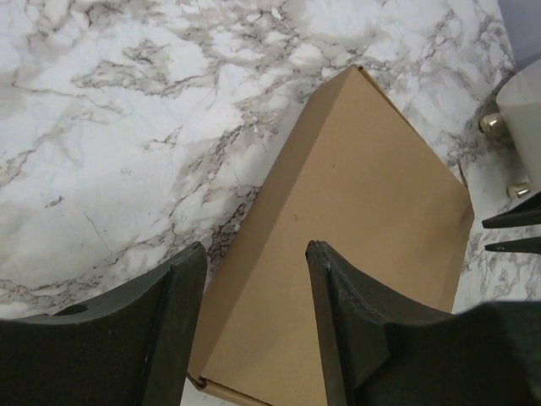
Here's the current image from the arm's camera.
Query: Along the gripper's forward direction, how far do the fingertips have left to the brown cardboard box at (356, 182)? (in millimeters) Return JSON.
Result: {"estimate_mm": 98}
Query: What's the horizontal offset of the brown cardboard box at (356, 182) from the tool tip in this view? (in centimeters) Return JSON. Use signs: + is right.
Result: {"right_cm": 7.2}
